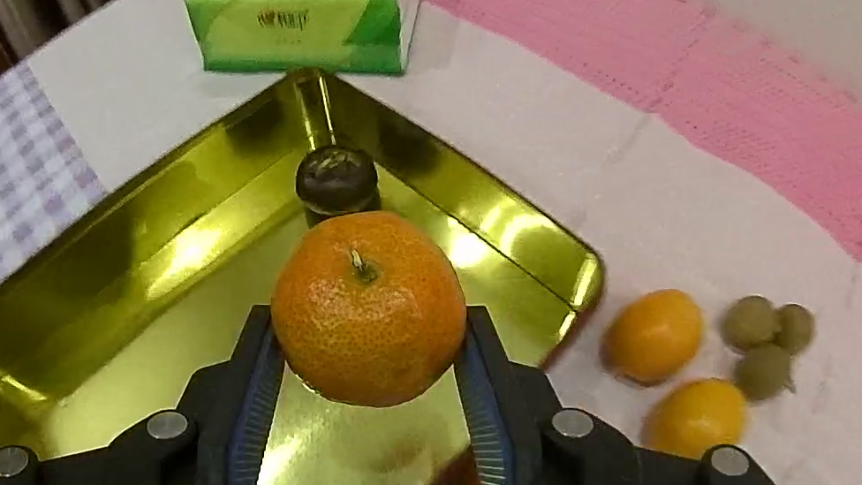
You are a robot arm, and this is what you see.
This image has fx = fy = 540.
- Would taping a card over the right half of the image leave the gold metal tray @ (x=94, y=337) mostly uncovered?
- Yes.
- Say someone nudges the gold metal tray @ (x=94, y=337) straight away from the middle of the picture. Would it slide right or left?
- Left.
